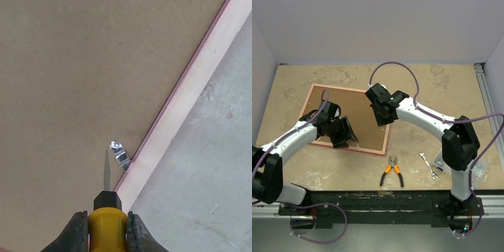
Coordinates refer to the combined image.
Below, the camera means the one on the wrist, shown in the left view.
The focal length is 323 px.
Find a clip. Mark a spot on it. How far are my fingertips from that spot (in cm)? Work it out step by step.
Where the fingertips would meet: at (109, 222), depth ≈ 14.8 cm
Clip: at (119, 155), depth ≈ 21.7 cm
Forward = object depth − fingertip depth = 21.7 − 14.8 = 6.9 cm
Right of the fingertips ≈ 0.6 cm
Down from the fingertips ≈ -3.3 cm
Distance = √(forward² + right² + down²) = √(6.9² + 0.6² + (-3.3)²) = 7.7 cm
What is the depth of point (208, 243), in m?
0.254
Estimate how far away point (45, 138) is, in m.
0.212
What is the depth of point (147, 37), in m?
0.196
